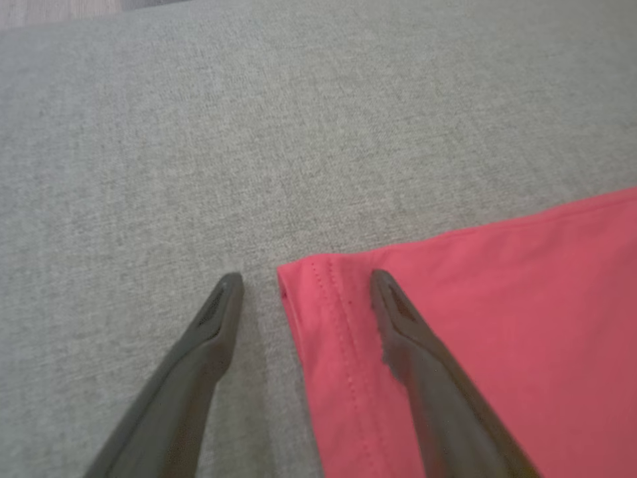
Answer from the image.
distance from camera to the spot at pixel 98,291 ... 0.10 meters
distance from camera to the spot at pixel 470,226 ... 0.12 meters
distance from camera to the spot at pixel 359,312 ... 0.10 meters
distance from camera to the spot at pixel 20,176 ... 0.11 meters
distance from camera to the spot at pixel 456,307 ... 0.11 meters
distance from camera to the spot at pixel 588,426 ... 0.10 meters
